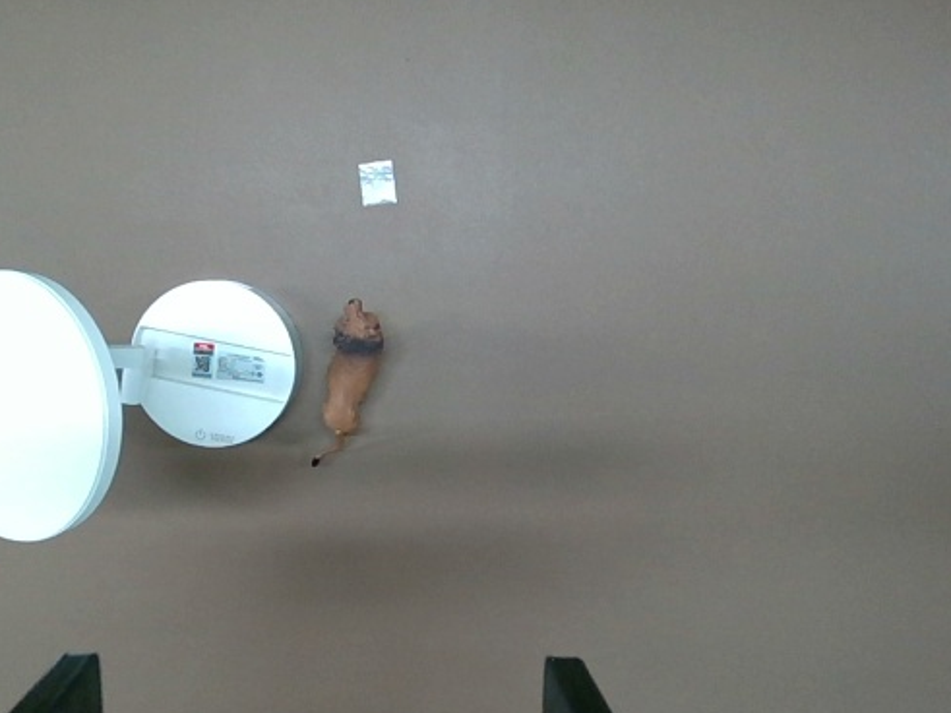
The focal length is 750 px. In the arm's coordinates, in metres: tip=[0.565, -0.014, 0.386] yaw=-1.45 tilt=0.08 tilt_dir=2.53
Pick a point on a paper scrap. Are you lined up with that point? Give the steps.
Paper scrap: pixel (378, 185)
Going straight down, the gripper lands at: (387, 393)
Error right in the image ≈ -0.003 m
Error up in the image ≈ 0.151 m
Image right, in the arm's axes = (cos(yaw), sin(yaw)) = (cos(-1.45), sin(-1.45)) = (0.121, -0.993)
Image up, in the arm's axes = (-sin(yaw), cos(yaw)) = (0.993, 0.121)
Move = error right × image right + error up × image up = -0.003 × (0.121, -0.993) + 0.151 × (0.993, 0.121) = (0.150, 0.021) m
Target = tip + move = (0.565, -0.014) + (0.150, 0.021) = (0.715, 0.007) m
Length of the move = √(0.150² + 0.021²) = 0.151 m
Lined up (within 0.02 m)? 0.151 ≥ 0.02, so no
